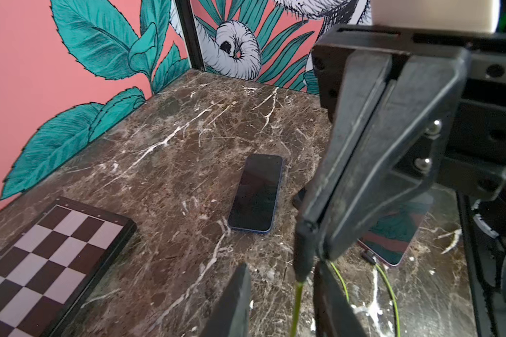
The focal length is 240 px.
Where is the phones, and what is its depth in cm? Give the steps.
Location: (257, 194)
Endpoints: (248, 232), (263, 154)
Size in the image = sqrt((263 - 248)**2 + (232 - 154)**2) = 79 px
True size ~ 14.5 cm
Distance = focal length * true size / size in the image = 240 * 14.5 / 79 = 44.1 cm
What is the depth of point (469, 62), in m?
0.093
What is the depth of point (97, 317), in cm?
30.1
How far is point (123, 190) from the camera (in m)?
0.436
